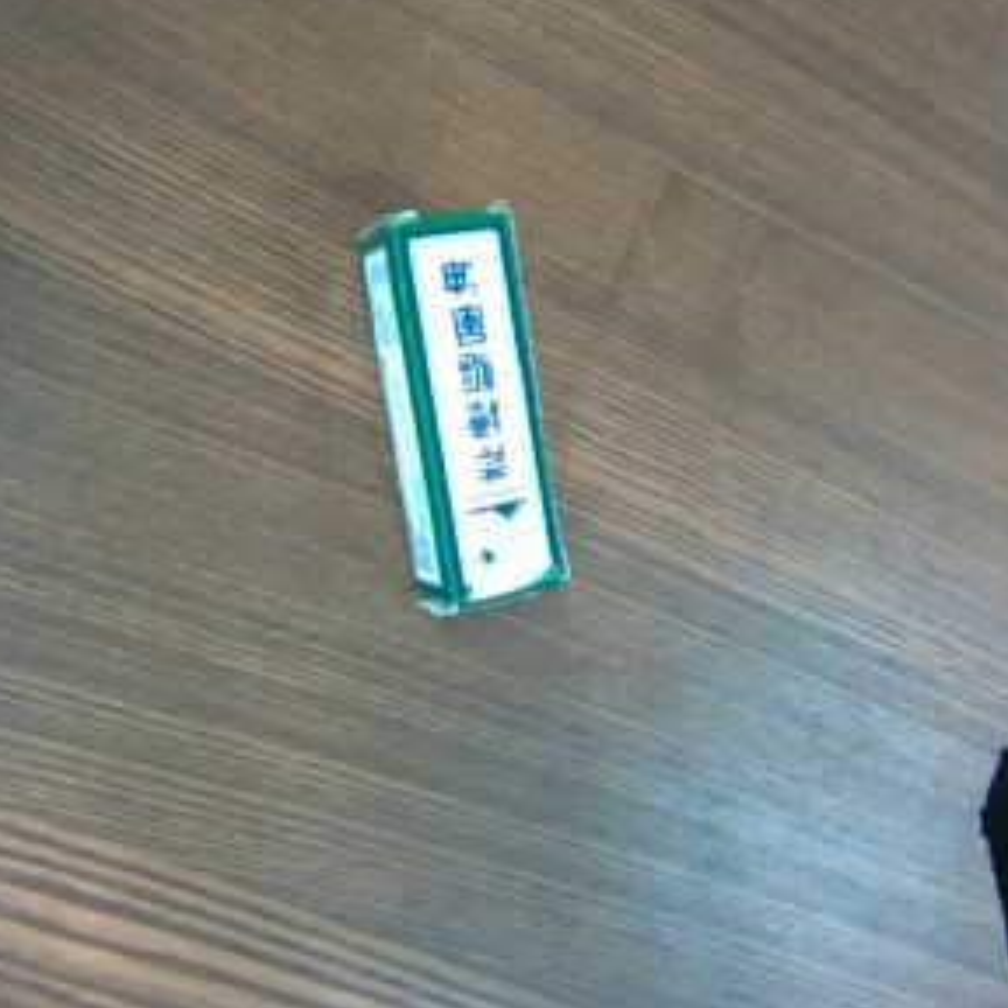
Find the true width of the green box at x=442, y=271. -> 0.036 m
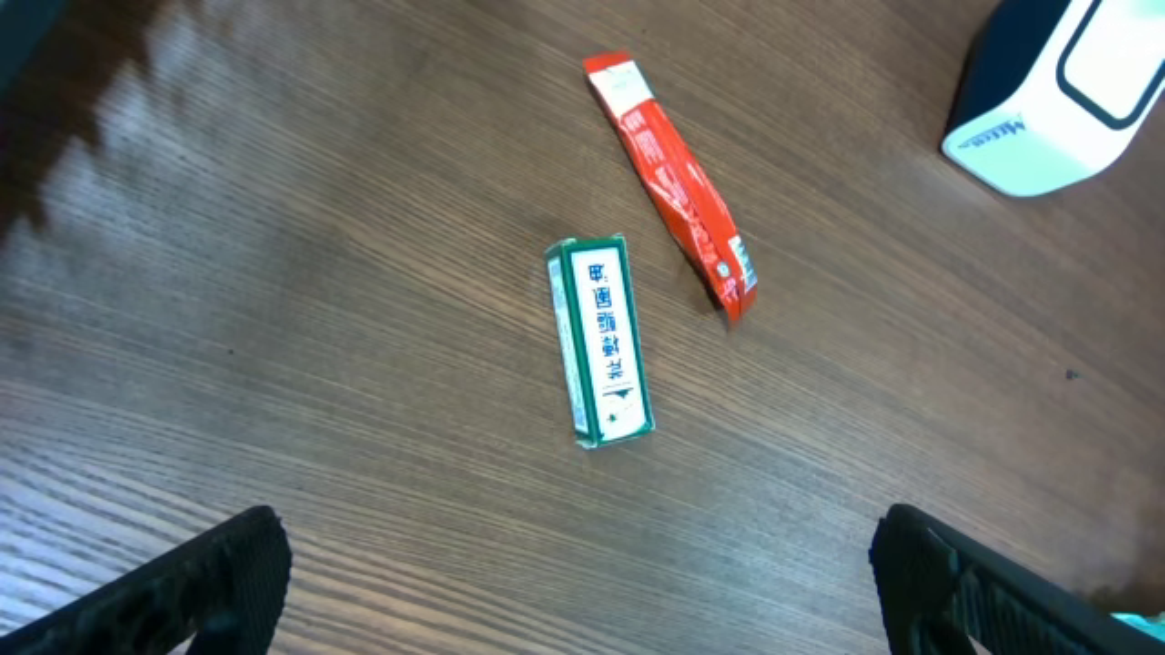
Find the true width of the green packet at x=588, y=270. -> 0.036 m
